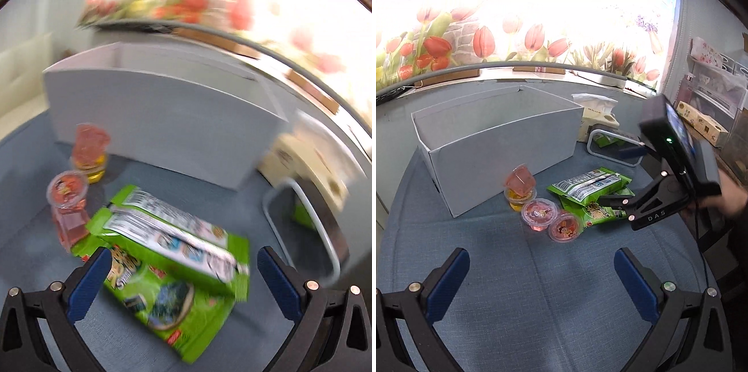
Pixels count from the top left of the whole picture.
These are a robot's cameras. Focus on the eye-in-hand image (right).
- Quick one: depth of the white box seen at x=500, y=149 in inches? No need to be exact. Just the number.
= 9
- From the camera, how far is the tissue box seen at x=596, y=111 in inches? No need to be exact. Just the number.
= 17
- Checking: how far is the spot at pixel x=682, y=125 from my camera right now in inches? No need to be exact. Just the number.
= 6
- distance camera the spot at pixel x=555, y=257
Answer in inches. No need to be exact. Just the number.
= 9
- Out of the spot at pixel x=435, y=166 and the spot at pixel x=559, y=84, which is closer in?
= spot at pixel x=435, y=166
